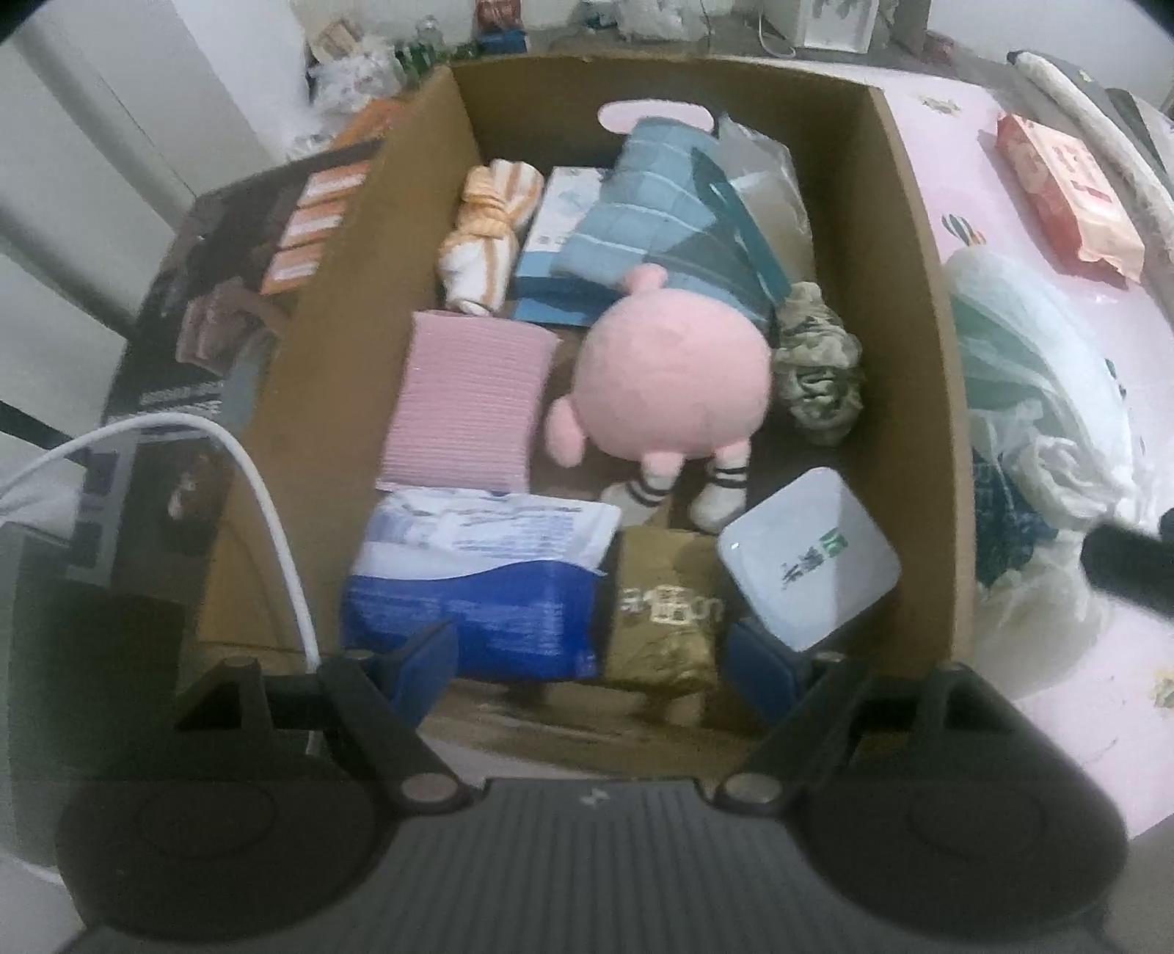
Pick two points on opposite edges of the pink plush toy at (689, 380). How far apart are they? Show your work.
True size ~ 11.2 cm
Edges: (618, 505), (731, 307)
Size in pixels = sqrt((731 - 618)**2 + (505 - 307)**2) = 228 px
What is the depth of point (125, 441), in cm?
40.9
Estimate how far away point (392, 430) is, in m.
0.289
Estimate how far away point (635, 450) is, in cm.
25.8
